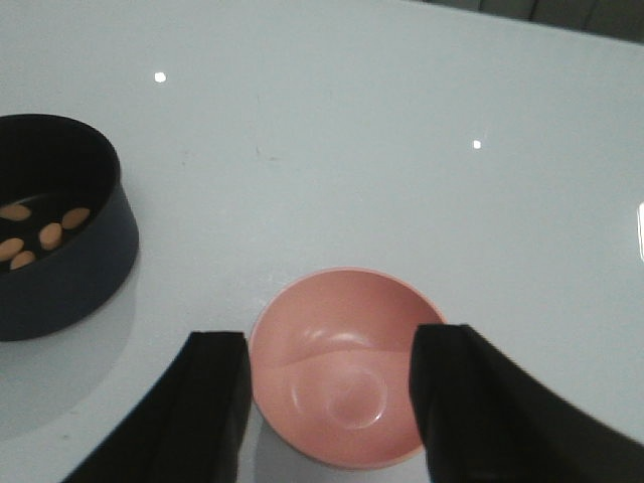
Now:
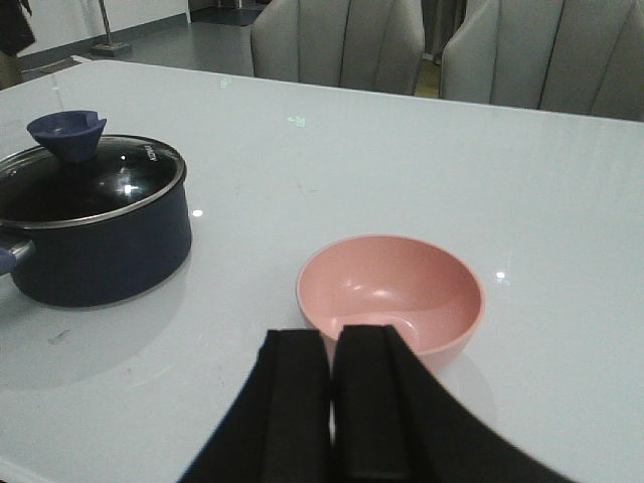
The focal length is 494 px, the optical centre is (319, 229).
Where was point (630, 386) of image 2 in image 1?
hidden
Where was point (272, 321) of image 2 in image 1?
hidden
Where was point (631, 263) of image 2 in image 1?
[617, 271]
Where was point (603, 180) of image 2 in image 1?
[598, 145]
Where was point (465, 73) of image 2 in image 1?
out of view
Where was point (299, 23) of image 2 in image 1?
out of view
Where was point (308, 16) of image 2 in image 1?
out of view
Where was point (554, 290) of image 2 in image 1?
[532, 312]
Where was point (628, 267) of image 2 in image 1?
[614, 277]
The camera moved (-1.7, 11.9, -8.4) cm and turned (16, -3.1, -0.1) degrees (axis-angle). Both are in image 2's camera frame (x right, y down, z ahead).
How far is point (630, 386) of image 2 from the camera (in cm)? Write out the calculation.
In image 1: hidden, so can't triangulate
Estimated depth ≈ 35.0 cm
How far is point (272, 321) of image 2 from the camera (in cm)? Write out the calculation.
In image 1: hidden, so can't triangulate
Estimated depth ≈ 41.0 cm
